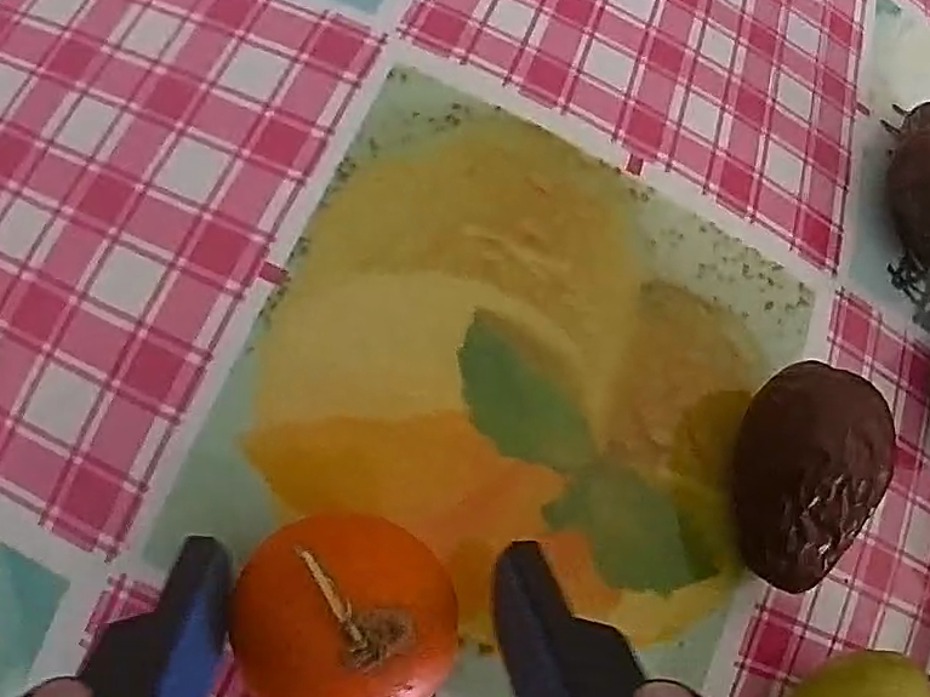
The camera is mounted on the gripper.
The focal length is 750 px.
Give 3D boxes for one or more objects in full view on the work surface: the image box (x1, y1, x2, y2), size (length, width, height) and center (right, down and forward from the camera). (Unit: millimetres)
- dark wrinkled avocado: [730, 361, 895, 592]; [41, 27, 30]; [66, 25, 136] mm

